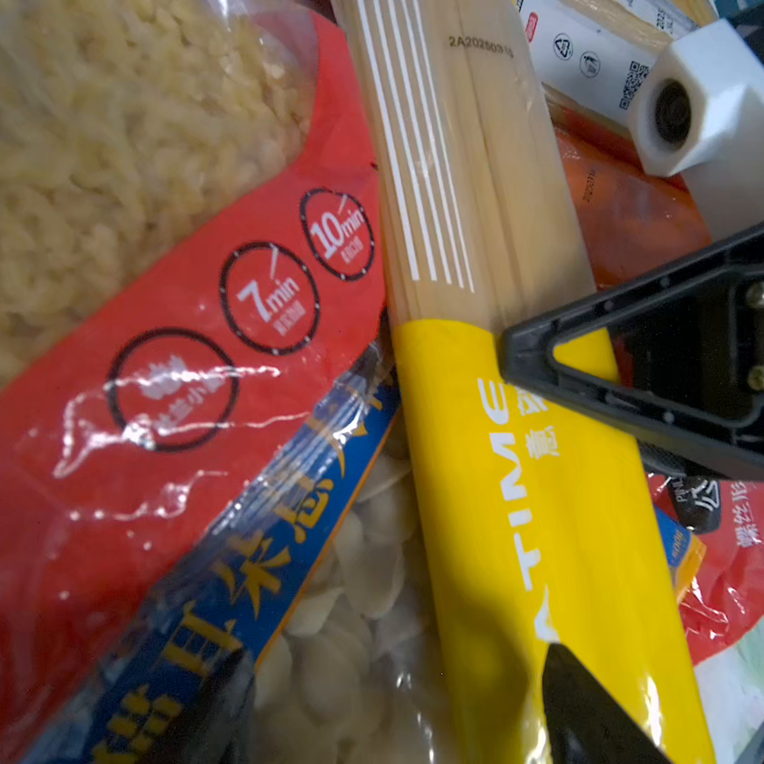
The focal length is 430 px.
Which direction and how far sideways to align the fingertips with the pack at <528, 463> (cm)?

4 centimeters right

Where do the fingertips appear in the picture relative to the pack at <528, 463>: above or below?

below

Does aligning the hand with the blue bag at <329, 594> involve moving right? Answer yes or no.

no

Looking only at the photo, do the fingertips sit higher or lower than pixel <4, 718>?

higher

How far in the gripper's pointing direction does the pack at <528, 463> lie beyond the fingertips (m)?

0.04 meters

